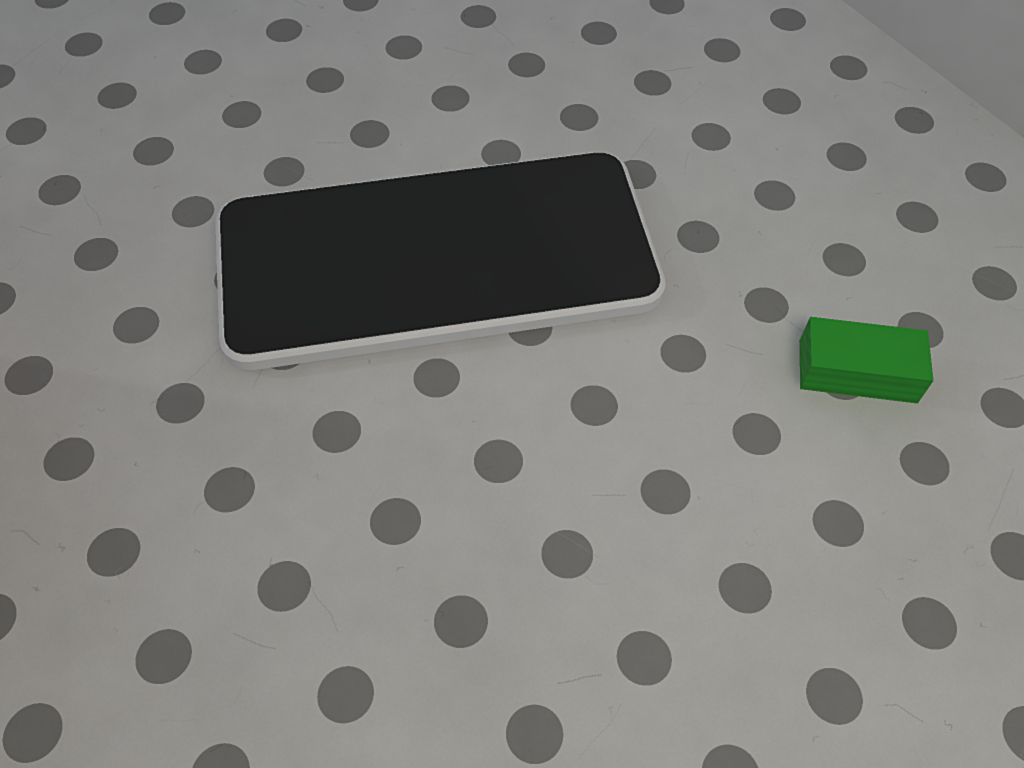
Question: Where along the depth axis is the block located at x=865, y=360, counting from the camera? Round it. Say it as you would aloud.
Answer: thirty-two centimetres

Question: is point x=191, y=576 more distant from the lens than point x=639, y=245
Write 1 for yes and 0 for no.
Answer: 0

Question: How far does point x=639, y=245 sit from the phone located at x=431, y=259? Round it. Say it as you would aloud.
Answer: eight centimetres

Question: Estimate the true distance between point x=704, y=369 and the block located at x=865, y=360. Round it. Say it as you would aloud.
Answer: five centimetres

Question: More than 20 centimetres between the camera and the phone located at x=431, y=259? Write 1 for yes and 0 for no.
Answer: 1

